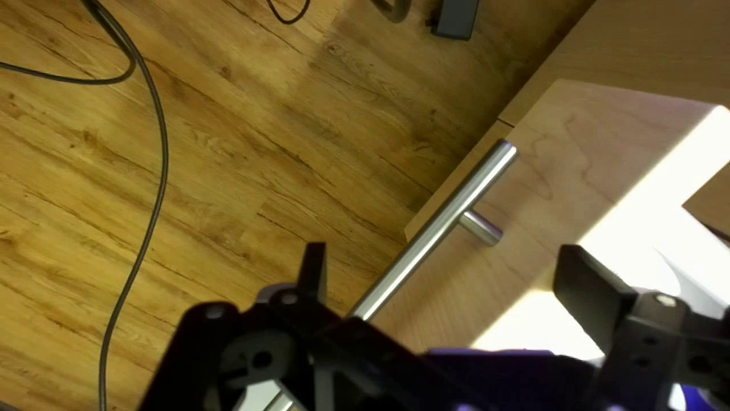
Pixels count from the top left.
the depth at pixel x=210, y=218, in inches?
approximately 40.1 inches
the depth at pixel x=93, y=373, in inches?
approximately 46.0 inches
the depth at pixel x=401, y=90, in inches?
approximately 36.2 inches
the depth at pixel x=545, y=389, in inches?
approximately 3.4 inches
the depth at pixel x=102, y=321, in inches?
approximately 43.8 inches
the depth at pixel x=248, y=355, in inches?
approximately 4.4 inches
